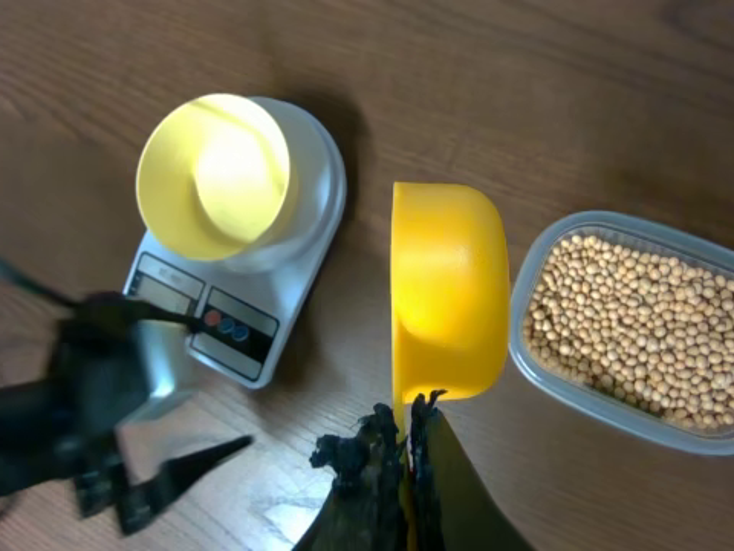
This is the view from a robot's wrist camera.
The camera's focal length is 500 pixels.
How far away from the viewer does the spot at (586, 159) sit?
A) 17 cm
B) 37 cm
B)
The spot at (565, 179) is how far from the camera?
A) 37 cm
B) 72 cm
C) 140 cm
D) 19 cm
A)
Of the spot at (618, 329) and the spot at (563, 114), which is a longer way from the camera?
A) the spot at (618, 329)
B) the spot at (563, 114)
B)
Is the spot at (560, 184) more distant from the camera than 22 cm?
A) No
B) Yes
B)
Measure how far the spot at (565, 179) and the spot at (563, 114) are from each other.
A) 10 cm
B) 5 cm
B)
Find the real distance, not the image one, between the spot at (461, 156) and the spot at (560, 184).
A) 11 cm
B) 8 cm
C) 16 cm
B)
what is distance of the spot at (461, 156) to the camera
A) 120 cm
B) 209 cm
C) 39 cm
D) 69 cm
C)
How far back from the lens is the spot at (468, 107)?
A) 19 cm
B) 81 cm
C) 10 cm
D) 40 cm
D)
